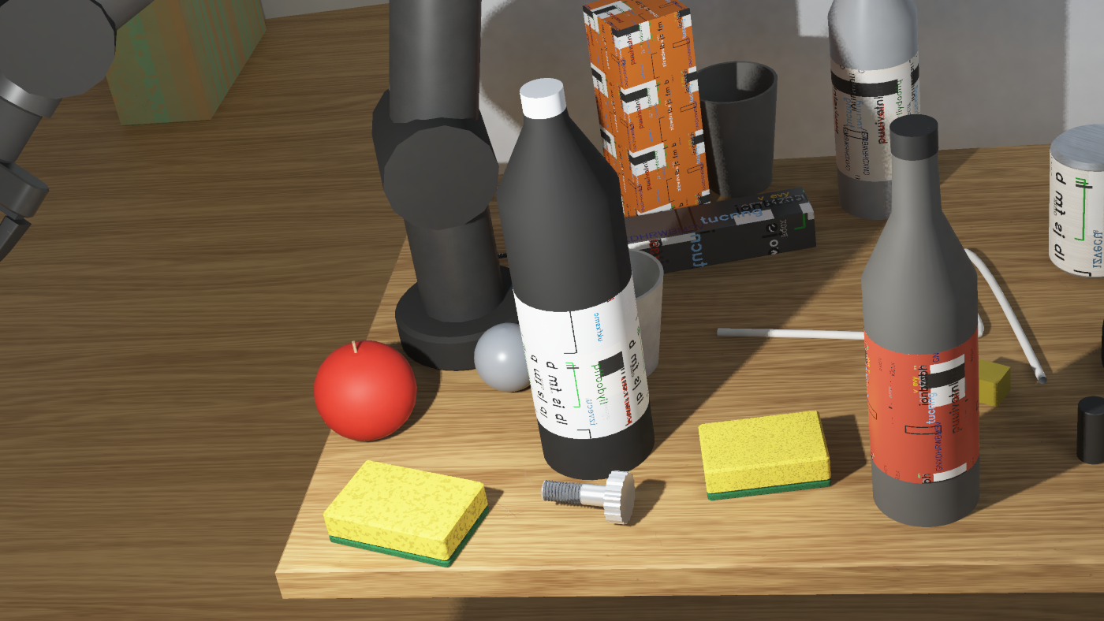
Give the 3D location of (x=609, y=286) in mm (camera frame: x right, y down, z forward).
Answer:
(41, -17, 1265)

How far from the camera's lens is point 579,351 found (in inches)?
50.53

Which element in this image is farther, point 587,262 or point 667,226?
point 667,226

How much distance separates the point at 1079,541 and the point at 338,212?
195.0 cm

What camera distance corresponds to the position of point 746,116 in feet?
5.279

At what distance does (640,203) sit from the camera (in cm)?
162.2

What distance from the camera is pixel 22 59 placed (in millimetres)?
1352

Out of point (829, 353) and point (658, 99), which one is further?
point (658, 99)

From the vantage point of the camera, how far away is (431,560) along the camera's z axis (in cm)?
129.1

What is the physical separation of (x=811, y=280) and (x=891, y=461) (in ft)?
1.077

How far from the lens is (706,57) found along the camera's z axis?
6.048 feet

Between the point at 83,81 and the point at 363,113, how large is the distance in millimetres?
1943

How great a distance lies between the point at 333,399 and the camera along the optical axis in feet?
4.561

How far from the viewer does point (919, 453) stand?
1217 mm

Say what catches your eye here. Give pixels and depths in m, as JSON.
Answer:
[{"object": "sponge", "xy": [764, 455], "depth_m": 1.300}, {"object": "box", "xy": [648, 102], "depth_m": 1.575}]

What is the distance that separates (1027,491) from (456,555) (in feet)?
1.359

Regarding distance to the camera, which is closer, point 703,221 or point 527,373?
point 527,373

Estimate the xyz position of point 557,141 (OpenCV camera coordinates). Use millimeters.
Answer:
(4, -116, 1218)
